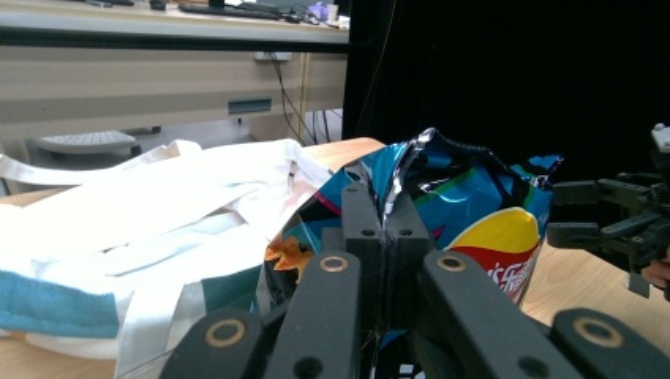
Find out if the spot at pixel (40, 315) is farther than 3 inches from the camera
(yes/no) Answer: yes
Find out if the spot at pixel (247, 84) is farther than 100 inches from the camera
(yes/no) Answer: no
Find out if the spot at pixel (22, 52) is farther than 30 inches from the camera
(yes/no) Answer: yes
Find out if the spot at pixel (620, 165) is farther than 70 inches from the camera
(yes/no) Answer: no
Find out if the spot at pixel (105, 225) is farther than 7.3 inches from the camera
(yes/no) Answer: yes
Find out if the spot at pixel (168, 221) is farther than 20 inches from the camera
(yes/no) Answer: no
